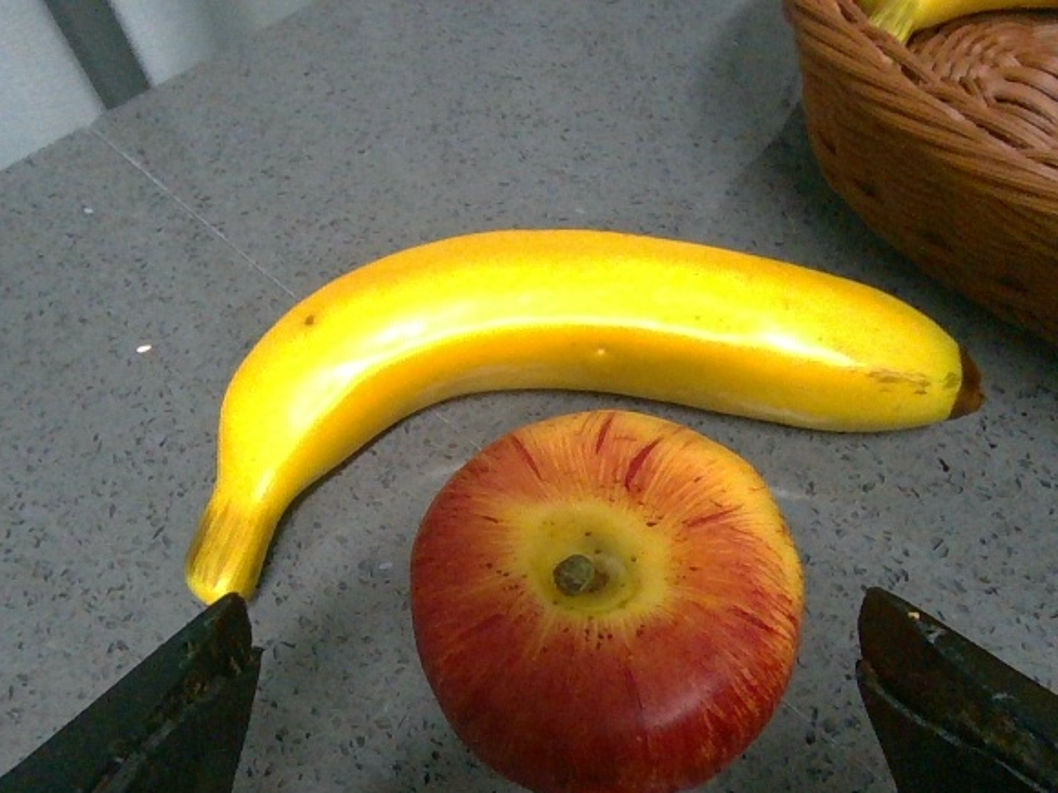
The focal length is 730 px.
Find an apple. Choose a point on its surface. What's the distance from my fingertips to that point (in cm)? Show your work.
Where the fingertips would meet: at (537, 601), depth ≈ 10.2 cm
Apple: at (606, 569), depth ≈ 11.5 cm
Ahead = object depth - fingertip depth = 11.5 - 10.2 = 1.3 cm
Right of the fingertips ≈ 1.2 cm
Down from the fingertips ≈ -0.2 cm
Total distance = √(ahead² + right² + down²) = √(1.3² + 1.2² + (-0.2)²) = 1.8 cm
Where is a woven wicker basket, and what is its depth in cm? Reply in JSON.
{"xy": [934, 128], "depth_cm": 16.1}
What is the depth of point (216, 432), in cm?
20.7
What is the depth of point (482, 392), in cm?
20.5
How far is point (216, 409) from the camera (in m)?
0.212
